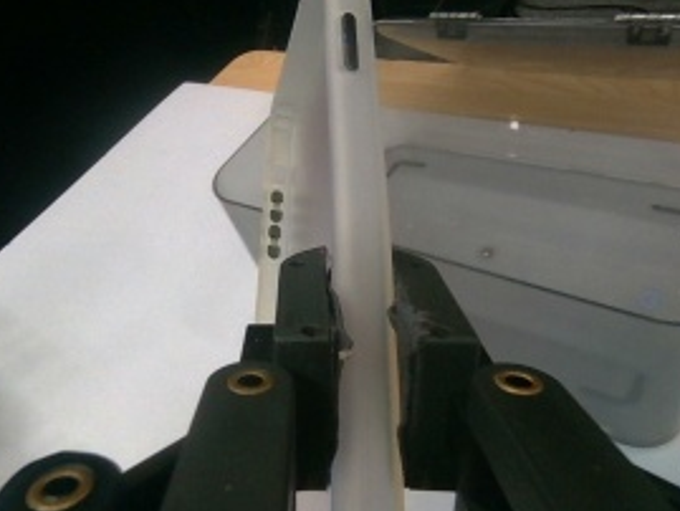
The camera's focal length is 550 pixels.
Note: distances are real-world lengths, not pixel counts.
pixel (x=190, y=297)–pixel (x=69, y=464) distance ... 0.323 m
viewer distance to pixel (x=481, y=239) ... 0.344 m
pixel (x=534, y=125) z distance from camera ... 0.376 m
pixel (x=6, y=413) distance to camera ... 0.343 m
